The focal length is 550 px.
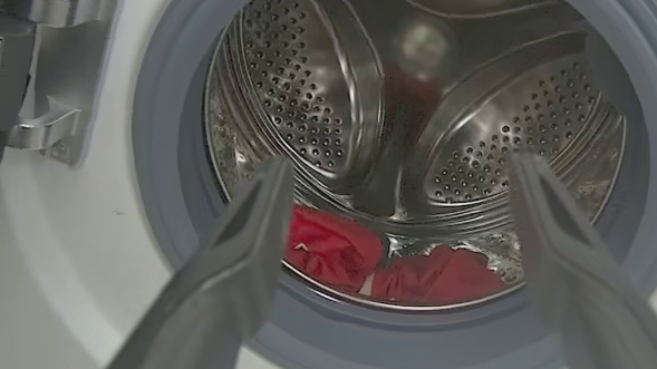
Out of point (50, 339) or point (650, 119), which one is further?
point (50, 339)

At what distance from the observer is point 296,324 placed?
1.391 ft

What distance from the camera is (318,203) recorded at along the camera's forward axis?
2.529ft

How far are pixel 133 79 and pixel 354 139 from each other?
44.9cm

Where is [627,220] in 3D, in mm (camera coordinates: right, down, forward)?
(190, 24, 329)

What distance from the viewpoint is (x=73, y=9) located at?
29.6 centimetres

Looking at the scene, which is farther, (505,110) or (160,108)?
(505,110)

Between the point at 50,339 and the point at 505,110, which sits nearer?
the point at 50,339

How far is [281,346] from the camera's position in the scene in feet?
1.359

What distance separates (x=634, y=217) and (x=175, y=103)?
29.0 cm

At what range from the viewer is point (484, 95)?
698mm

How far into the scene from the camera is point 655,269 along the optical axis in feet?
1.053

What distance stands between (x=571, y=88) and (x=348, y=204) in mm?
348

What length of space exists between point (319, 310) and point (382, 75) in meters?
0.361

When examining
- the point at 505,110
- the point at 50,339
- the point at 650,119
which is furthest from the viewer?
the point at 505,110

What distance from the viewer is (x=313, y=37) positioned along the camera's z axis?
0.718 metres

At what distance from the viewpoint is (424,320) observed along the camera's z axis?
0.464m

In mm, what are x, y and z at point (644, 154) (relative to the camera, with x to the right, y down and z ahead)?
(188, -17, 304)

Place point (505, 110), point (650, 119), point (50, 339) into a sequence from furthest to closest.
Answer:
1. point (505, 110)
2. point (50, 339)
3. point (650, 119)

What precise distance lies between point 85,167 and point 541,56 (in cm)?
53.0

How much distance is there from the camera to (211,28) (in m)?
0.314

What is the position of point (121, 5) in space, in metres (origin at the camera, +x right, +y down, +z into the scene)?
(-0.116, -0.101, 0.320)

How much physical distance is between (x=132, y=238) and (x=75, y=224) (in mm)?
39
